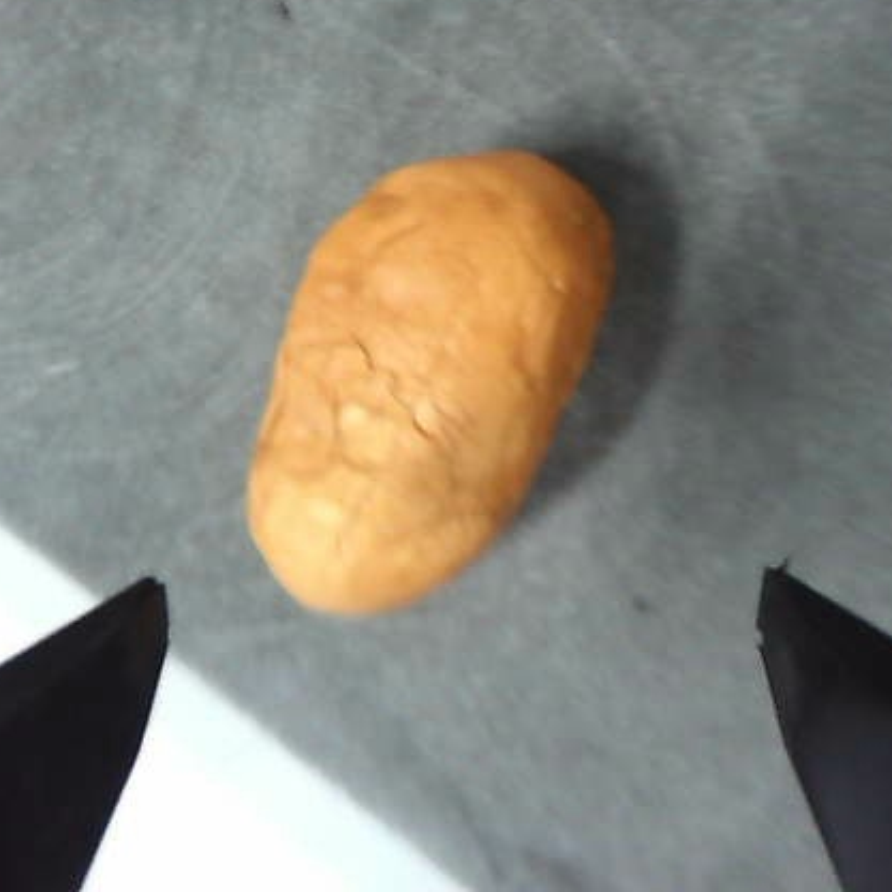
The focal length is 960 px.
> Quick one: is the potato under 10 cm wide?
yes
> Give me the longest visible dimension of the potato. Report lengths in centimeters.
8.5 cm, roughly.
